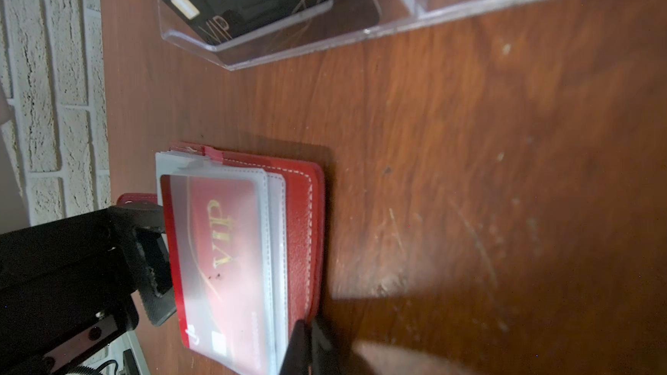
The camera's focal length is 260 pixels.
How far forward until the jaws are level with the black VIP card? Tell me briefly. Something like 3.8 cm.
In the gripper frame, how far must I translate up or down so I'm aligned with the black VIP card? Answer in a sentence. Go 10.0 cm up.
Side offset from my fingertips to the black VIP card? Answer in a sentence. I'd say 2.3 cm to the left.
